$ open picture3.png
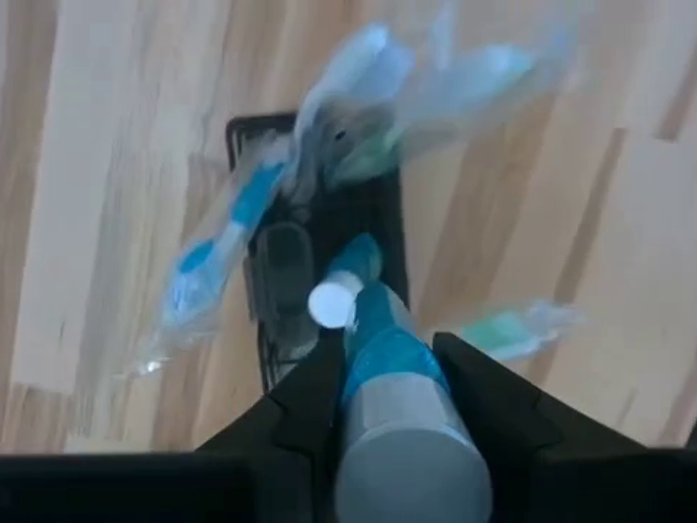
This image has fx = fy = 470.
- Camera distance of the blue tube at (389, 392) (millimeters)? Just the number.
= 73
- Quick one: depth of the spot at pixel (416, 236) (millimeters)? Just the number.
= 315
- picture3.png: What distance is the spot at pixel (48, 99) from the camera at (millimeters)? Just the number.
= 289
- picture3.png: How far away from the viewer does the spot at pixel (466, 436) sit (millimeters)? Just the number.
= 66
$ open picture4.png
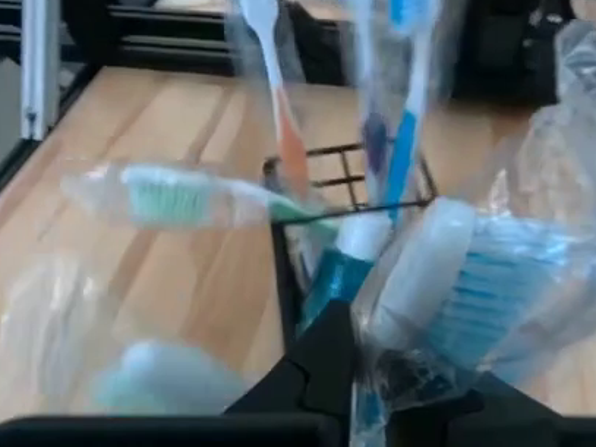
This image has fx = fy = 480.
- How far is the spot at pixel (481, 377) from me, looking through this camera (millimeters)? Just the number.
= 67
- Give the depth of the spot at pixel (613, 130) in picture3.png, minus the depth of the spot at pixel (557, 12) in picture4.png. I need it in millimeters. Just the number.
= -49
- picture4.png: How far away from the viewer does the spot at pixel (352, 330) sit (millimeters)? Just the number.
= 86
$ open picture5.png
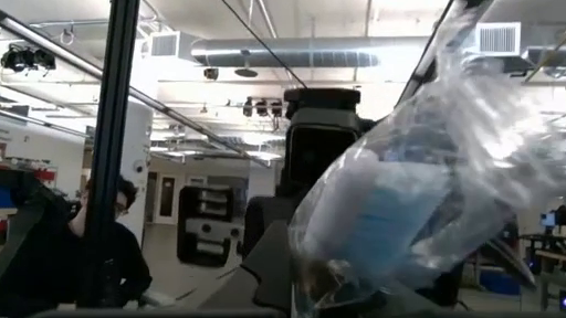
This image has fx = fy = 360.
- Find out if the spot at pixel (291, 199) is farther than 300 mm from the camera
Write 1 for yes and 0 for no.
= 0
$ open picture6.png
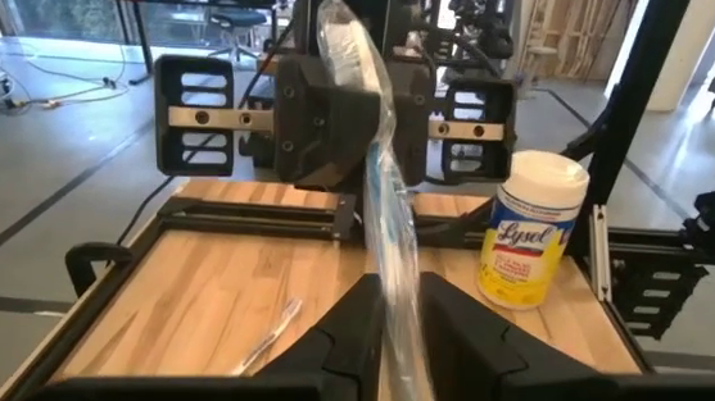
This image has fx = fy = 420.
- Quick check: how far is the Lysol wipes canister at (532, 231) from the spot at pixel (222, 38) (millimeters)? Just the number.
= 4914
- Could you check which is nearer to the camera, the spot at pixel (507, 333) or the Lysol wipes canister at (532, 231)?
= spot at pixel (507, 333)
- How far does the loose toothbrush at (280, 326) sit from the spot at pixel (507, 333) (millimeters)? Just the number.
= 532
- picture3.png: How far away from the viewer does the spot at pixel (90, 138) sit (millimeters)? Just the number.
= 294
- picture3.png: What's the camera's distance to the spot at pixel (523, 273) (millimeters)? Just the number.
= 323
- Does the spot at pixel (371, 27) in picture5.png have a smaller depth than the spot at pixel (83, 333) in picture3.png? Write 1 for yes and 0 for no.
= 0
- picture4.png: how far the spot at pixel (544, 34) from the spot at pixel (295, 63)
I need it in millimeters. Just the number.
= 201
